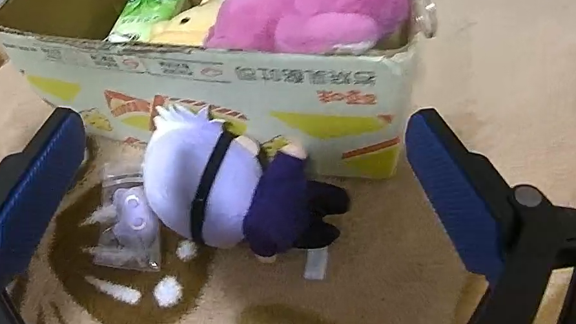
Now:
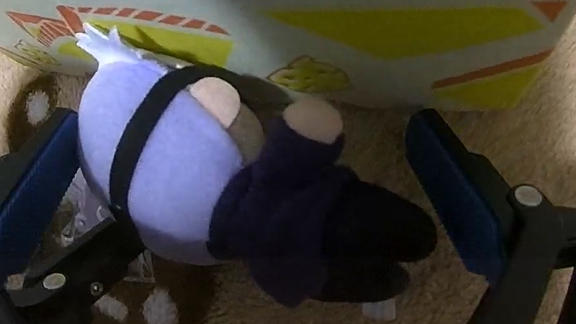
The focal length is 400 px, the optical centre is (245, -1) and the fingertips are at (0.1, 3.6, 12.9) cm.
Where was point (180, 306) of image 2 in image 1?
[183, 286]
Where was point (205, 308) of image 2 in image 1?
[200, 287]
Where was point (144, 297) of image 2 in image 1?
[155, 283]
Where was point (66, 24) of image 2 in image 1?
[150, 105]
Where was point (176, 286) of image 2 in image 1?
[182, 273]
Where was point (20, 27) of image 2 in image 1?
[106, 101]
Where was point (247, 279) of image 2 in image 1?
[233, 265]
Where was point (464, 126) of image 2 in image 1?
[363, 186]
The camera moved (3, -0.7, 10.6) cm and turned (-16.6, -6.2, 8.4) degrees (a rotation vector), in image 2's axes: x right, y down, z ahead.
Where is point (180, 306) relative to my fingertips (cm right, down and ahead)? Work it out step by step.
Match in image 1: (183, 286)
Lens distortion: large, but it mostly cancels out here
With the camera's turn undone = (183, 286) rotated by (16.6, 6.2, -8.4) degrees = (261, 138)
Parallax in y = 138 - 306 = -168 px
Pixels from centre = 138 - (-1) = 139 px
Depth = (focal length × move down - pixels from centre × move ahead) / parallax = (400 × (-0.7) - 139 × 10.6) / (-168) = (-280 - 1473.4) / (-168) = -1753.4 / (-168) = 10.4 cm
Right of the camera ≈ -2.2 cm
Down from the camera ≈ 10.4 cm
Offset = (right, down, depth) - fingertips = (-2.2, 10.4, 10.4) - (0.1, 3.6, 12.9) = (-2.3, 6.8, -2.5) cm
Between the fingers? no
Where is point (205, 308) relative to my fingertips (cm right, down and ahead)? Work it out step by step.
Match in image 1: (200, 287)
Lens distortion: large, but it mostly cancels out here
With the camera's turn undone = (200, 287) rotated by (16.6, 6.2, -8.4) degrees = (276, 138)
Parallax in y = 138 - 308 = -170 px
Pixels from centre = 138 - (-1) = 139 px
Depth = (focal length × move down - pixels from centre × move ahead) / parallax = (400 × (-0.7) - 139 × 10.6) / (-170) = (-280 - 1473.4) / (-170) = -1753.4 / (-170) = 10.3 cm
Right of the camera ≈ -1.4 cm
Down from the camera ≈ 10.3 cm
Offset = (right, down, depth) - fingertips = (-1.4, 10.3, 10.3) - (0.1, 3.6, 12.9) = (-1.5, 6.7, -2.6) cm
Between the fingers? no
